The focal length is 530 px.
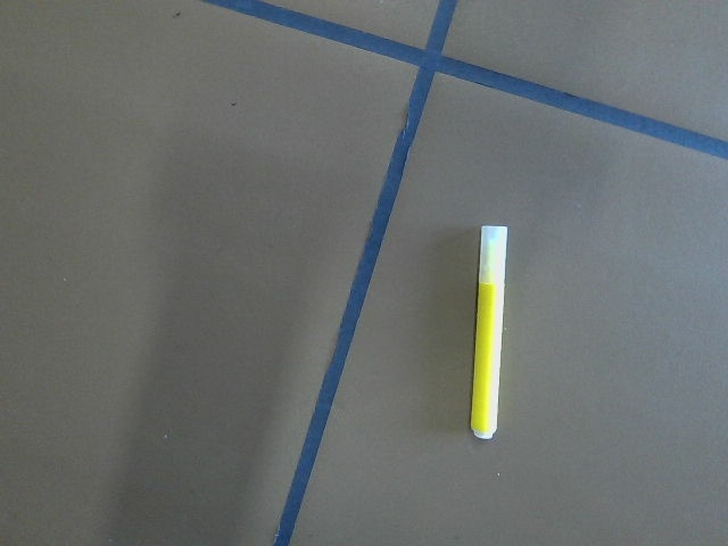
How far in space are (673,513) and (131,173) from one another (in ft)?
1.351

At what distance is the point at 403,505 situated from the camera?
344mm

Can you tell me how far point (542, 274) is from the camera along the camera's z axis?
0.332 meters

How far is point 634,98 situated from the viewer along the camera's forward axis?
0.323 metres

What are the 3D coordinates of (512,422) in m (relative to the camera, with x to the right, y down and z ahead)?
(0.095, 0.097, 0.338)

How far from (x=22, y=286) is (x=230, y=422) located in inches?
6.37

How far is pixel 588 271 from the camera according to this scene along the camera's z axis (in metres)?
0.331

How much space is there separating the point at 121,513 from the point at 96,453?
44 mm

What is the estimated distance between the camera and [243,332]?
1.113 feet

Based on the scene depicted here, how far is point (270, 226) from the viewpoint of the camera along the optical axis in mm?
334

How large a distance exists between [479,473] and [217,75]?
0.304 m

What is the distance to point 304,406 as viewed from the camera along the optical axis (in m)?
0.341

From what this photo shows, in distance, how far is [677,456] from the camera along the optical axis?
33.6 cm

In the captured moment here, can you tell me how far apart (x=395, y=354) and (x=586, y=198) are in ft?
0.507

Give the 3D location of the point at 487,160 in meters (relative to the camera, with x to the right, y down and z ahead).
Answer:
(0.076, -0.069, 0.328)

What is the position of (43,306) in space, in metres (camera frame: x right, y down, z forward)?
(-0.209, 0.023, 0.342)

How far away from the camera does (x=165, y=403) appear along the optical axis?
344mm

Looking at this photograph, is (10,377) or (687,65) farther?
(10,377)

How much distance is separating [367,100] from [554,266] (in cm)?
15.7

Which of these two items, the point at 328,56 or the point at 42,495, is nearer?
the point at 328,56
